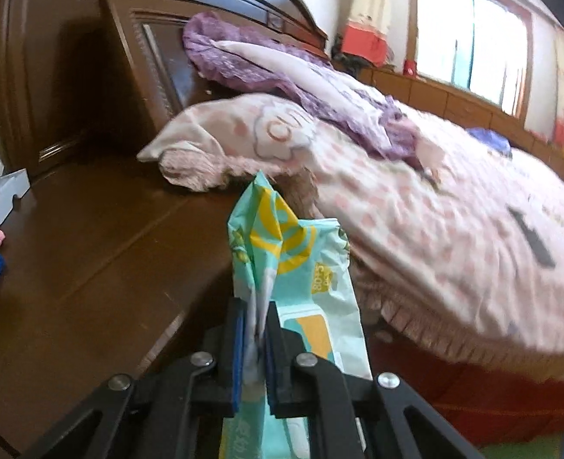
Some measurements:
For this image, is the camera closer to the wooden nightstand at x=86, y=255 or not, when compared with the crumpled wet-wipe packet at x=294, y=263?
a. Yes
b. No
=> b.
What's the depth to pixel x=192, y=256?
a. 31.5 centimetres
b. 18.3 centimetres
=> b.
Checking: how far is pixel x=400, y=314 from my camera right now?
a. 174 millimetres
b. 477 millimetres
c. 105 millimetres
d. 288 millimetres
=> d.
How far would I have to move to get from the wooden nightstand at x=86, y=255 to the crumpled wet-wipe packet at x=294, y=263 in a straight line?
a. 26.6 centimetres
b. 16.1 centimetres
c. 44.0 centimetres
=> b.
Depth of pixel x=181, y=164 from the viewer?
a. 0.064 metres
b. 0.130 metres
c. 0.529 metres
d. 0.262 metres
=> d.
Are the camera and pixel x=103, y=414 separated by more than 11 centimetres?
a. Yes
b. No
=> b.
